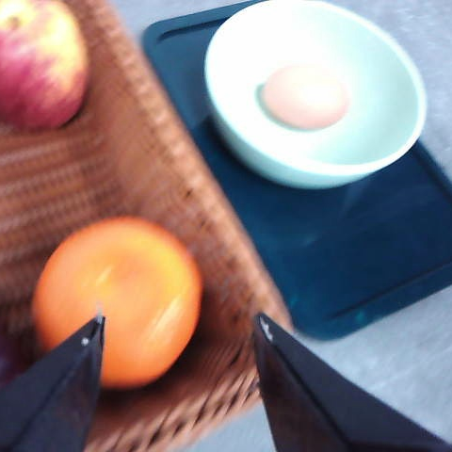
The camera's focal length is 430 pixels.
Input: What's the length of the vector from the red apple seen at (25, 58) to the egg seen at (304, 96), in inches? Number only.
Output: 7.9
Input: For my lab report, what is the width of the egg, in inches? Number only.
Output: 2.5
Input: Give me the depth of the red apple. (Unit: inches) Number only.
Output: 8.9
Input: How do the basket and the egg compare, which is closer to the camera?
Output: basket
